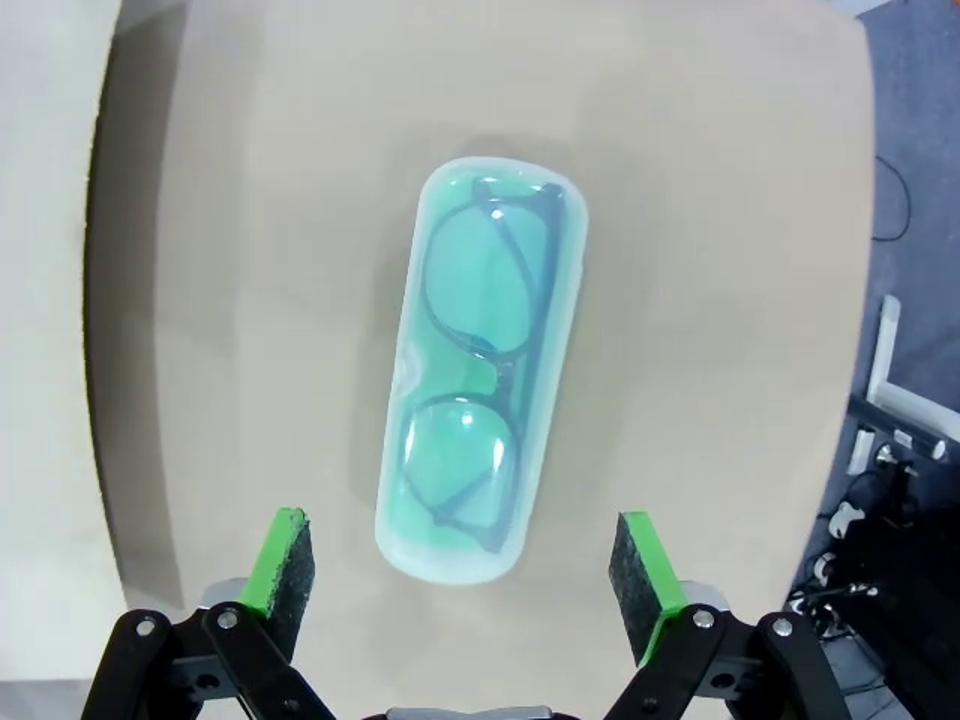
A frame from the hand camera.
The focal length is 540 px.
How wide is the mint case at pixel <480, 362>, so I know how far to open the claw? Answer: About 7.1 centimetres
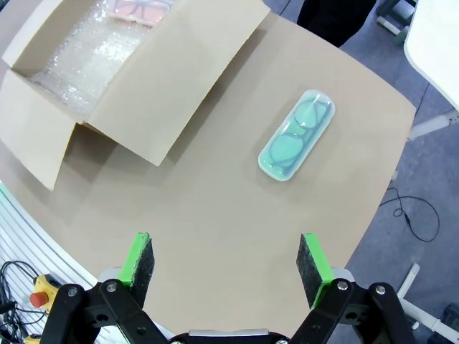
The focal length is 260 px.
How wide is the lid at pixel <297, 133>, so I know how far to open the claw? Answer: About 6.2 centimetres
